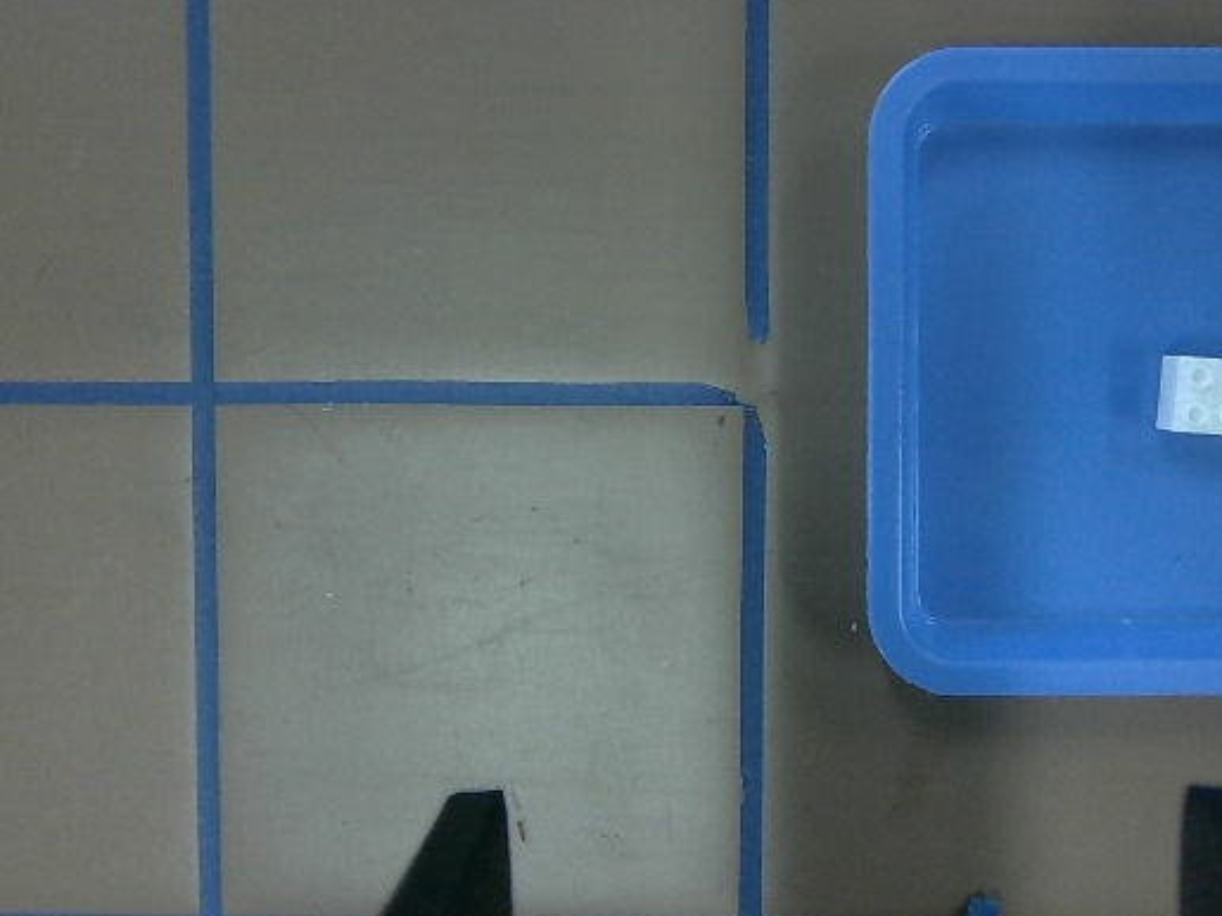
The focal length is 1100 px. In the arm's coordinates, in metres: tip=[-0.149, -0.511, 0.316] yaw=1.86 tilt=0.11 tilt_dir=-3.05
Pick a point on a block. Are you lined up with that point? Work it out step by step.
Block: at (1204, 390)
Spot straight below the gripper: (785, 532)
Offset right in the image ≈ 0.176 m
Offset up in the image ≈ 0.057 m
Image right, in the arm's axes = (cos(yaw), sin(yaw)) = (cos(1.86), sin(1.86)) = (-0.285, 0.958)
Image up, in the arm's axes = (-sin(yaw), cos(yaw)) = (-0.958, -0.285)
Move = offset right × image right + offset up × image up = 0.176 × (-0.285, 0.958) + 0.057 × (-0.958, -0.285) = (-0.105, 0.152) m
New position = tip + move = (-0.149, -0.511) + (-0.105, 0.152) = (-0.254, -0.359) m
Distance to move = √((-0.105)² + 0.152²) = 0.185 m
Lined up (within 0.02 m)? 0.185 ≥ 0.02, so no
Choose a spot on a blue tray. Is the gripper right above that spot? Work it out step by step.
Blue tray: at (1095, 212)
Spot straight below the gripper: (785, 532)
Offset right in the image ≈ 0.137 m
Offset up in the image ≈ 0.135 m
Image right, in the arm's axes = (cos(yaw), sin(yaw)) = (cos(1.86), sin(1.86)) = (-0.285, 0.958)
Image up, in the arm's axes = (-sin(yaw), cos(yaw)) = (-0.958, -0.285)
Move = offset right × image right + offset up × image up = 0.137 × (-0.285, 0.958) + 0.135 × (-0.958, -0.285) = (-0.168, 0.093) m
New position = tip + move = (-0.149, -0.511) + (-0.168, 0.093) = (-0.317, -0.418) m
Distance to move = √((-0.168)² + 0.093²) = 0.192 m
Lined up (within 0.02 m)? 0.192 ≥ 0.02, so no
